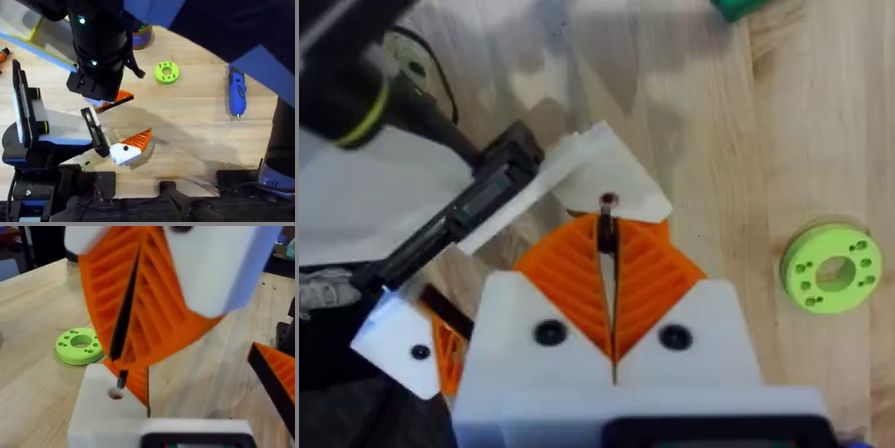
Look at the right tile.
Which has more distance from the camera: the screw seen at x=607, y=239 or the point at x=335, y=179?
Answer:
Of the point at x=335, y=179 and the screw seen at x=607, y=239, the more distant from the viewpoint is the screw seen at x=607, y=239.
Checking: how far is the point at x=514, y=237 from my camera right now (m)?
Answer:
The distance from the camera to the point at x=514, y=237 is 0.418 m.
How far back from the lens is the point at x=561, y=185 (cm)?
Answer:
The camera is separated from the point at x=561, y=185 by 21.3 cm.
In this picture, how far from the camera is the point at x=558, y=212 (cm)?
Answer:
From where the picture was taken, the point at x=558, y=212 is about 40.7 cm away.
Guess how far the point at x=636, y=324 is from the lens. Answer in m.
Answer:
Measured from the camera, the point at x=636, y=324 is 0.148 m away.
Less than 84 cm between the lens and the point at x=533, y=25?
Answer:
yes
